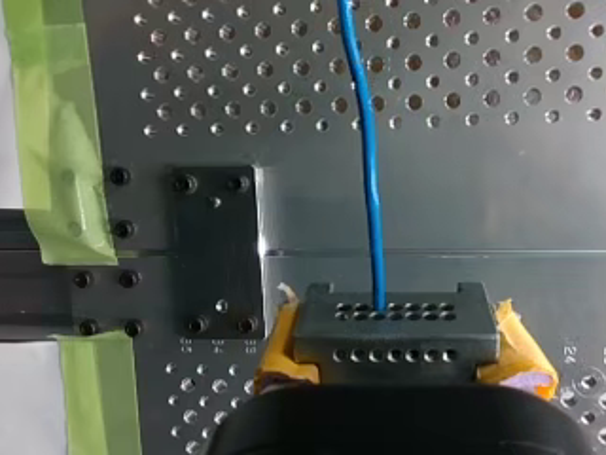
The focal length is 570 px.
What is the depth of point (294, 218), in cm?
31.8
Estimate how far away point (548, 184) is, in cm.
29.5
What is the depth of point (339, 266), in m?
0.318
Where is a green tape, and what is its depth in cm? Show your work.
Position in the image: (55, 99)
Edges: (17, 137), (97, 126)
Apparent size = sqrt((97 - 17)^2 + (137 - 126)^2) = 81 px
Actual size: about 4.9 cm
Distance from the camera = focal length * actual size / apparent size = 570 * 4.9 / 81 = 34.5 cm
